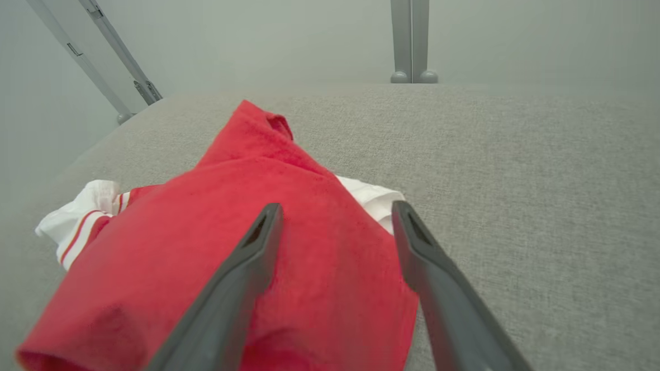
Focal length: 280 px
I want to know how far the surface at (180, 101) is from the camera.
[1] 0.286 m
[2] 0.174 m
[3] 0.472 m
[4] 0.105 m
[3]
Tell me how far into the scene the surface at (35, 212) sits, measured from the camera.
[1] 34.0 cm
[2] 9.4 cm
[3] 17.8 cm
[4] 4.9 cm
[1]
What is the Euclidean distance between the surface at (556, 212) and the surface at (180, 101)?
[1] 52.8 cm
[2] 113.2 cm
[1]
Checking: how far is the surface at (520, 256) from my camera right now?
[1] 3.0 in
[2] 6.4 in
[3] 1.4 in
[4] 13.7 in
[2]
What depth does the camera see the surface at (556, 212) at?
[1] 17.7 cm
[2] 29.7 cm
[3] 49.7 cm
[1]
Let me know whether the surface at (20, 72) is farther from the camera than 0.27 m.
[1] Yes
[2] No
[1]
